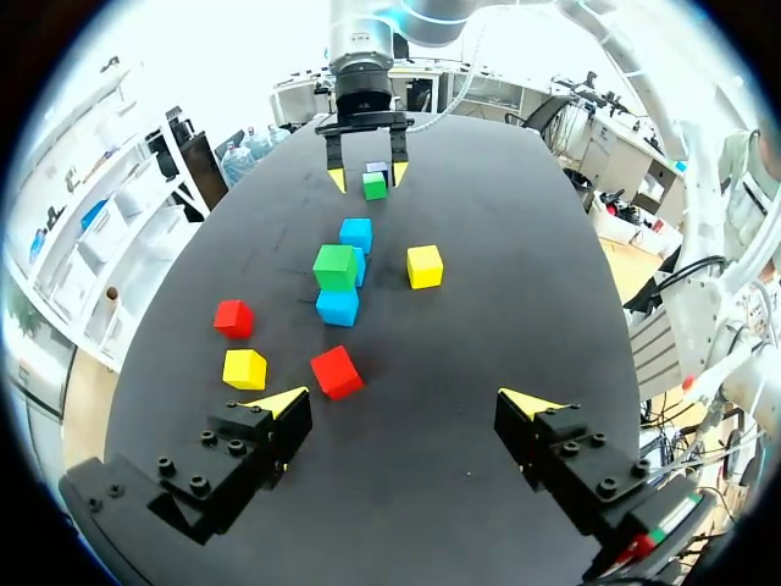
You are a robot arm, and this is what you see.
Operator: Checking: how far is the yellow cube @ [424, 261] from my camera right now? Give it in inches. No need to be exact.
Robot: About 10 inches
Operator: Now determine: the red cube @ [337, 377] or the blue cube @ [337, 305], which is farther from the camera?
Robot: The blue cube
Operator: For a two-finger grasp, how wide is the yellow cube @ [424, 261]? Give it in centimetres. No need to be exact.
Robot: About 3 centimetres
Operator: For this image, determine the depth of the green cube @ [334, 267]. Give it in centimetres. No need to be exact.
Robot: About 21 centimetres
